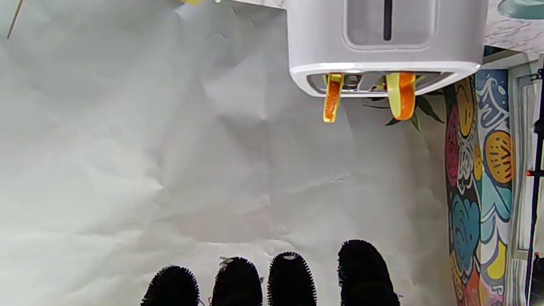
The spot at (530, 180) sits 122 centimetres from the camera.
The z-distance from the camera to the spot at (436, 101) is 113 centimetres.
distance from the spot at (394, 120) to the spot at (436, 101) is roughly 19 centimetres
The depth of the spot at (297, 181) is 95 centimetres.
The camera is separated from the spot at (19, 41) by 69 centimetres.
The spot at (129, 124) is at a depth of 81 centimetres.
